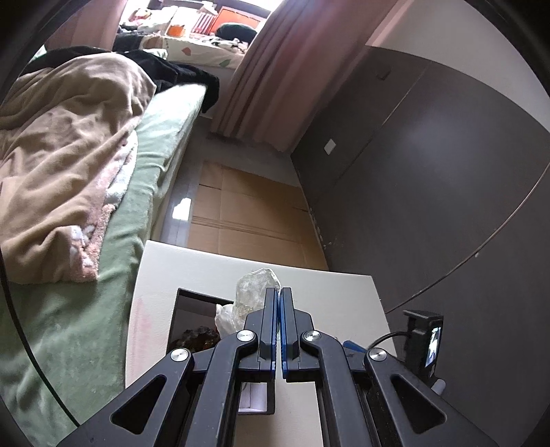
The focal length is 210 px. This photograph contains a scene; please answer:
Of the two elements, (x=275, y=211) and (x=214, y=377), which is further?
(x=275, y=211)

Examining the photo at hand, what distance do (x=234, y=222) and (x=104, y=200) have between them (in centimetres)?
74.3

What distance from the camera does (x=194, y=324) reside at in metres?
0.220

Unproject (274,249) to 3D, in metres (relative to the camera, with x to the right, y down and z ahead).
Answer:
(-0.010, 0.049, 0.989)

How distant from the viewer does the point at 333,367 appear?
0.204 ft

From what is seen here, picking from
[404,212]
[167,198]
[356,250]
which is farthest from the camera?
[356,250]

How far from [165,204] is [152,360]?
21.37 inches

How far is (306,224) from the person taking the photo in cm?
122.0

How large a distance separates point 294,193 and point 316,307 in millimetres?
1127

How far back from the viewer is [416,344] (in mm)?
161

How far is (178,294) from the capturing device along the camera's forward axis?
0.607 ft

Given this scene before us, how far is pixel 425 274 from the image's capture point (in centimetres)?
59.9

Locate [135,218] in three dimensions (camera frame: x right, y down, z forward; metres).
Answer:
(-0.221, -0.032, 0.279)

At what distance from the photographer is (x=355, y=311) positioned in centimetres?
35.4

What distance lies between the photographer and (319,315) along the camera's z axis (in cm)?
31.5

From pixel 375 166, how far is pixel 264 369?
1024mm

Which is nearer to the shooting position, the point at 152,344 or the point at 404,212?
the point at 152,344

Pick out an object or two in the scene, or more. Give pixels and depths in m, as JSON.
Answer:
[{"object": "open black jewelry box", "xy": [193, 303], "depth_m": 0.205}, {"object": "dark wall", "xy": [429, 171], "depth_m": 0.627}]
